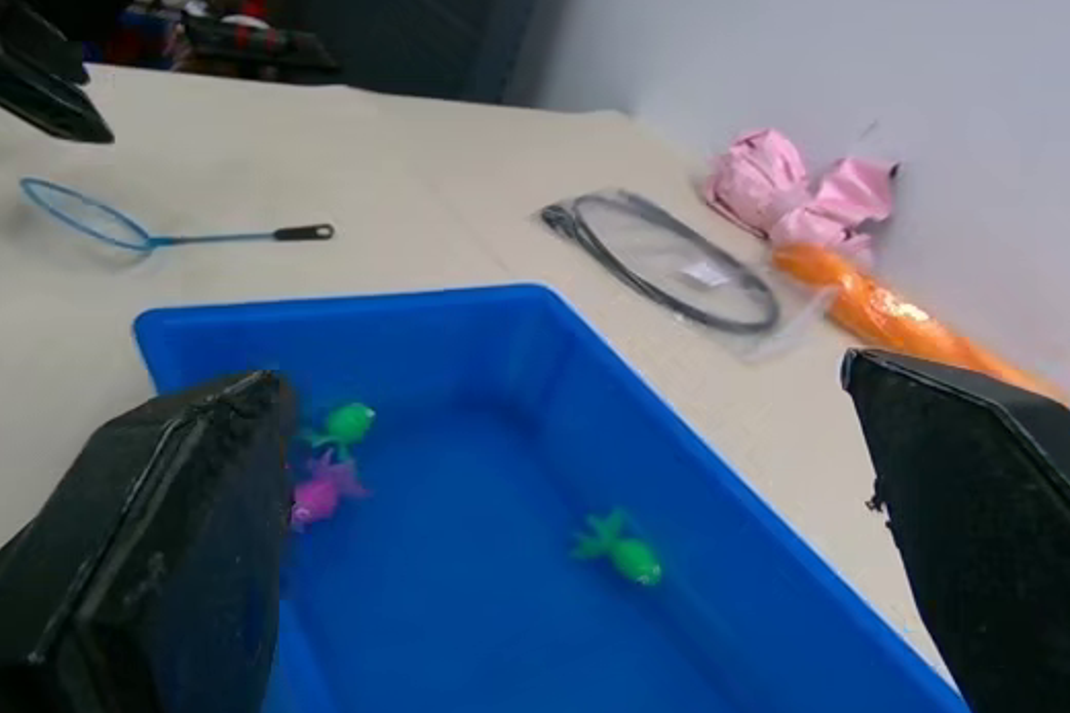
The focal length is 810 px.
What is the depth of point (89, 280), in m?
0.424
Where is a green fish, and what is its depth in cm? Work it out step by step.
Position in the image: (348, 426)
Edges: (328, 445), (358, 404)
Size in pixels = √((358 - 328)² + (445 - 404)²) = 51 px
Real size ≈ 2.1 cm
Depth = focal length · real size / size in pixels = 810 · 2.1 / 51 = 33.4 cm
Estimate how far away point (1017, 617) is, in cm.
6.8
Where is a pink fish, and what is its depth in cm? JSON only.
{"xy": [333, 479], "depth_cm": 31.6}
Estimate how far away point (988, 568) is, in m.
0.072
